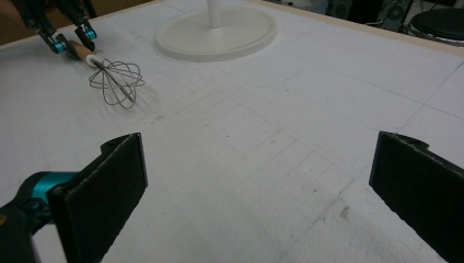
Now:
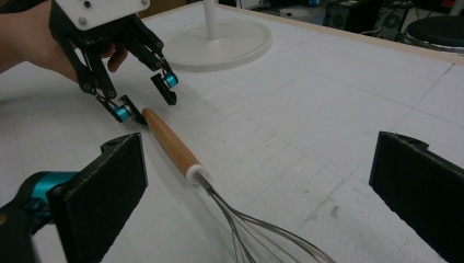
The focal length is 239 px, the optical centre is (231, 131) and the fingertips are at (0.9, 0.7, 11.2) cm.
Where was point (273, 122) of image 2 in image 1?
[278, 116]
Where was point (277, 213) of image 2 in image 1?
[284, 213]
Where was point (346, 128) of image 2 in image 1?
[355, 124]
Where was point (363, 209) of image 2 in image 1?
[375, 211]
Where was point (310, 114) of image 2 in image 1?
[317, 108]
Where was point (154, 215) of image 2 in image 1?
[155, 213]
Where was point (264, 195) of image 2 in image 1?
[270, 194]
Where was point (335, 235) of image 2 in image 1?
[345, 237]
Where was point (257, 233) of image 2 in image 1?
[264, 235]
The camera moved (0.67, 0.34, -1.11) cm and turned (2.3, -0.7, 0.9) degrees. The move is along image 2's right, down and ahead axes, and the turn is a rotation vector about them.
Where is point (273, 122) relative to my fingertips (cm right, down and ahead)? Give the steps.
Same point in image 1: (278, 116)
Lens distortion: small
With the camera's turn undone = (278, 116) rotated by (-2.3, 0.7, -0.9) degrees = (281, 125)
Disparity in x = 281 − 273 = 8 px, too small to triangulate
Estimated depth ≈ 25.7 cm
Right of the camera = (x − centre x) × depth / focal length = (273 − 231) × 25.7 / 239 = 4.5 cm
Down from the camera = (y − centre y) × depth / focal length = (122 − 131) × 25.7 / 239 = -1.0 cm
From the fingertips = (right, down, depth) − fingertips = (4.5, -1.0, 25.7) − (0.9, 0.7, 11.2) = (3.6, -1.7, 14.5) cm
Between the fingers? no
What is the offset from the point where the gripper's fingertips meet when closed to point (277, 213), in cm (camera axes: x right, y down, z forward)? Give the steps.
Same point in image 1: (284, 213)
Lens distortion: small
With the camera's turn undone = (284, 213) rotated by (-2.3, 0.7, -0.9) degrees = (289, 223)
Disparity in x = 289 − 277 = 12 px
Pixels from centre = 289 − 231 = 58 px
Depth = (focal length × move right − pixels from centre × move ahead) / disparity = (239 × 0.67 − 58 × (-1.11)) / 12 = (160.13 − (-64.38)) / 12 = 224.51 / 12 = 18.7 cm
Right of the camera = (x − centre x) × depth / focal length = (277 − 231) × 18.7 / 239 = 3.6 cm
Down from the camera = (y − centre y) × depth / focal length = (213 − 131) × 18.7 / 239 = 6.4 cm
From the fingertips = (right, down, depth) − fingertips = (3.6, 6.4, 18.7) − (0.9, 0.7, 11.2) = (2.7, 5.7, 7.5) cm
Between the fingers? no
